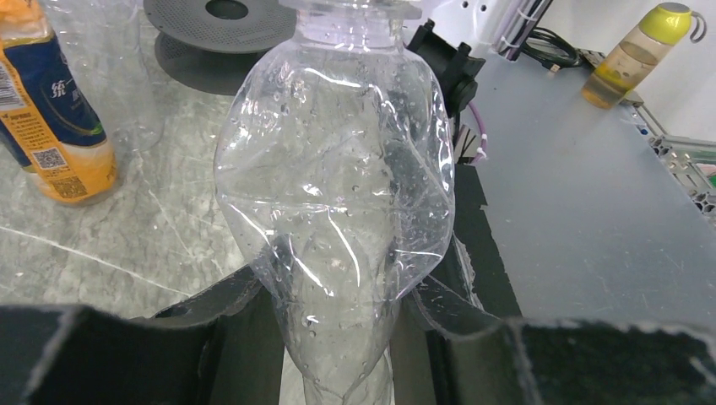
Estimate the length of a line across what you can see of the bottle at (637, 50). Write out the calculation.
Real span: about 7.2 cm
Endpoints: (626, 35), (652, 68)
Span in the image = sqrt((652 - 626)^2 + (68 - 35)^2) = 42 px
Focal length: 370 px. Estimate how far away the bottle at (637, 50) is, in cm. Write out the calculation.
Distance = focal length * real span / span in the image = 370 * 7.2 / 42 = 63.4 cm
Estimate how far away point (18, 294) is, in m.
0.30
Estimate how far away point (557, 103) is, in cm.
65.6
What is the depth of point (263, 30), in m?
0.47
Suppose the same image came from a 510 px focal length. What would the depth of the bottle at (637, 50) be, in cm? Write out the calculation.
Distance = focal length * real span / span in the image = 510 * 7.2 / 42 = 87.4 cm
